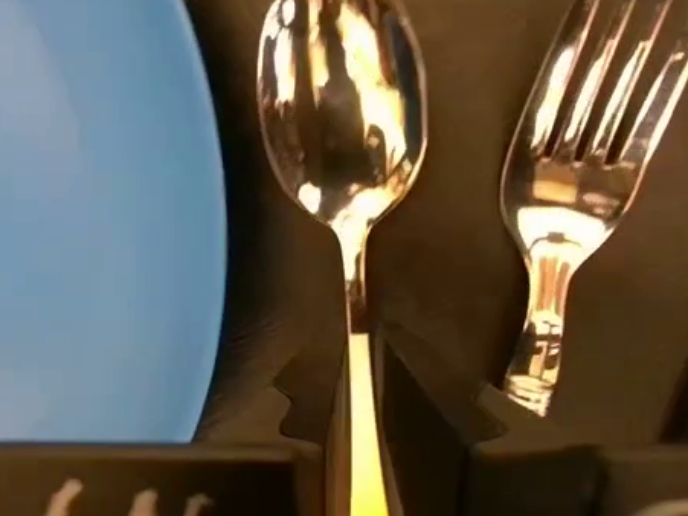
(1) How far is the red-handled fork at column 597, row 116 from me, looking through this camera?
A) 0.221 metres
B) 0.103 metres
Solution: B)
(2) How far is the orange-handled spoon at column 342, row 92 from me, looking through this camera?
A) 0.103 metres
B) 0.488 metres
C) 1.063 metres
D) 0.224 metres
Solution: A)
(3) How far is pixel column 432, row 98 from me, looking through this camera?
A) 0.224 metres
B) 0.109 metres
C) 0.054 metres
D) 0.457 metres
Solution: B)
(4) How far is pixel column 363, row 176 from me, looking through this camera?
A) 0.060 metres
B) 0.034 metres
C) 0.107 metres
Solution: C)
